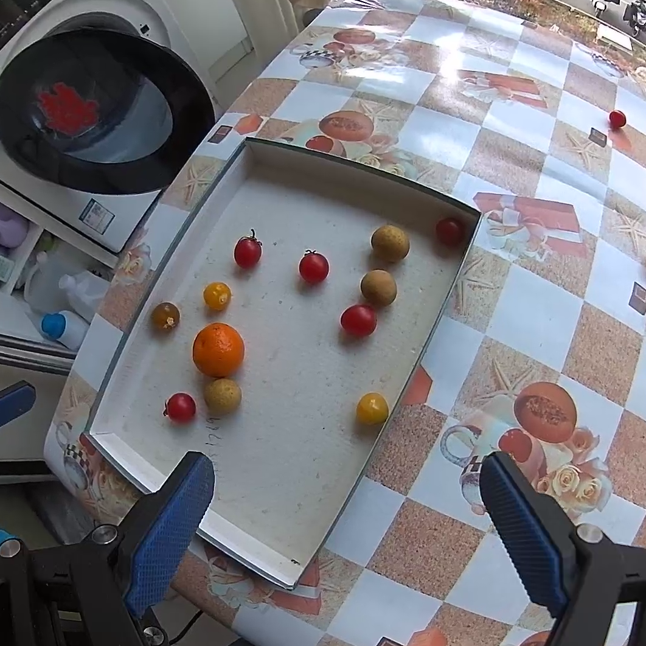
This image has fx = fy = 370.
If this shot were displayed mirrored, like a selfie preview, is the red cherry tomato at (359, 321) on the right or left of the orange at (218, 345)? left
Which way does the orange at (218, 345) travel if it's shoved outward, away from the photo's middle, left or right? left
